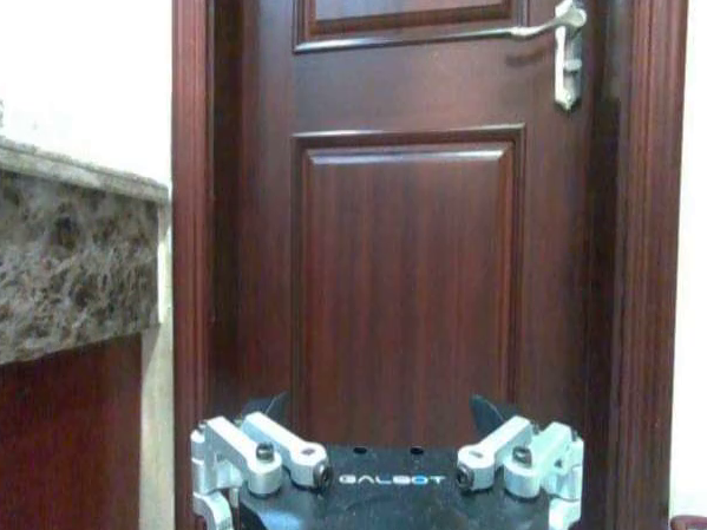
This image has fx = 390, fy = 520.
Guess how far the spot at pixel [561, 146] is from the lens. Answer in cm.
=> The depth is 67.7 cm.
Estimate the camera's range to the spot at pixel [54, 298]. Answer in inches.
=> Roughly 20.4 in.
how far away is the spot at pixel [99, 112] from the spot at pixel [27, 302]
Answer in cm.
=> That's roughly 35.9 cm.
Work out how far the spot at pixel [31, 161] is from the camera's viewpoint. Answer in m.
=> Looks like 0.454 m.
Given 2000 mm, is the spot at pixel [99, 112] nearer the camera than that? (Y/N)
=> Y
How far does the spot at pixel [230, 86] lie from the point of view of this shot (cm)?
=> Somewhere near 75.5 cm.
